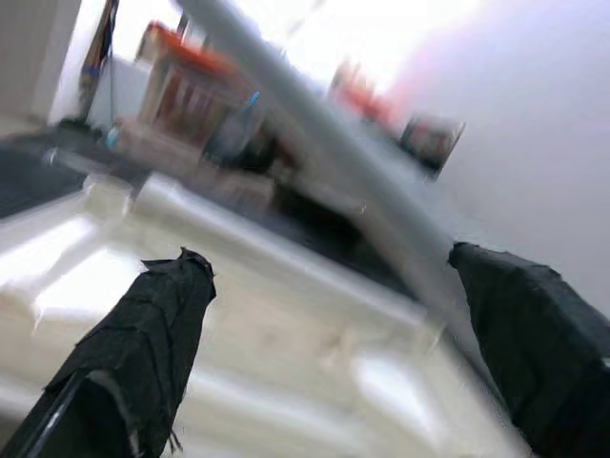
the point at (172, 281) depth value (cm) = 8.0
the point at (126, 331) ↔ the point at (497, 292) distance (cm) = 7.3
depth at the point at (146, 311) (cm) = 6.8
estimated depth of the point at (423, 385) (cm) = 41.4
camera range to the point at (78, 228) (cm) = 36.8
